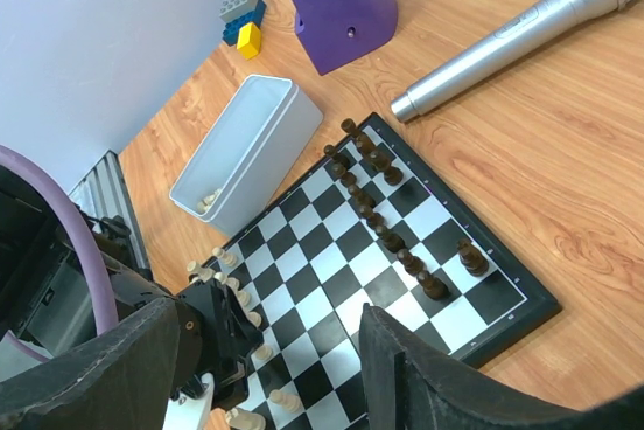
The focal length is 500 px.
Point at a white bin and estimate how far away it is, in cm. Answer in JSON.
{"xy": [259, 138], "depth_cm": 55.5}
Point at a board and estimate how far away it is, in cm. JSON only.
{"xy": [317, 269], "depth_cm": 47.7}
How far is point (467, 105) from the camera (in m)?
0.476
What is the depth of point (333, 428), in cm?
39.5
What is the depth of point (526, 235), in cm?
38.6
